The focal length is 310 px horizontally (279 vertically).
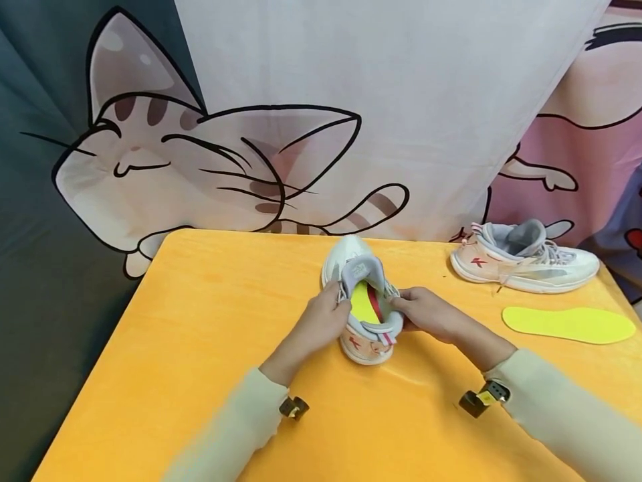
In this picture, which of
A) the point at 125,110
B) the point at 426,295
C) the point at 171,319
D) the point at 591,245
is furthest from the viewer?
the point at 591,245

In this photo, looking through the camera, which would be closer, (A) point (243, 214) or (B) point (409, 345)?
(B) point (409, 345)

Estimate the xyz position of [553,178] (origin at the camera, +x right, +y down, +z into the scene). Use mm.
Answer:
(427, -126, 588)

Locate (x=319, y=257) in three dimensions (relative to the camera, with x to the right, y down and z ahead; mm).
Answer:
(-4, 42, 711)

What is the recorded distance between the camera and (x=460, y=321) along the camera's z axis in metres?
0.412

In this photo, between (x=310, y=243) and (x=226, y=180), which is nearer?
(x=226, y=180)

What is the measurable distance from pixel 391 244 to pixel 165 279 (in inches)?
20.29

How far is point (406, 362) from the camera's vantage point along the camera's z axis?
1.828 ft

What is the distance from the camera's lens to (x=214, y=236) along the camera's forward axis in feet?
2.454

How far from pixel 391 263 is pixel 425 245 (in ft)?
0.322

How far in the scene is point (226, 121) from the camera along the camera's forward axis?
0.510 m

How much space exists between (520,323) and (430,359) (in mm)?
203

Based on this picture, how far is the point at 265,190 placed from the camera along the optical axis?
0.638 m

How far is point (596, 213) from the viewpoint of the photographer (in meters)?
0.606

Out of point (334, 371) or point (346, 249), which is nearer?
point (334, 371)

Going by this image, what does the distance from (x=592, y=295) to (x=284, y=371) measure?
65.5 cm

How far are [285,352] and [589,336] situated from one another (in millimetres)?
590

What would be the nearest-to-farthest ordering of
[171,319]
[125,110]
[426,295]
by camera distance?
[426,295]
[125,110]
[171,319]

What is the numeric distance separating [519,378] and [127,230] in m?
0.727

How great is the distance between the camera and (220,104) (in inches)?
18.91

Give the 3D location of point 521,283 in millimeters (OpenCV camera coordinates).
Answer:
(394, 92, 629)

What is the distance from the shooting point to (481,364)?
40.2 centimetres

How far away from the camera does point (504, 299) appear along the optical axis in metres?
0.635
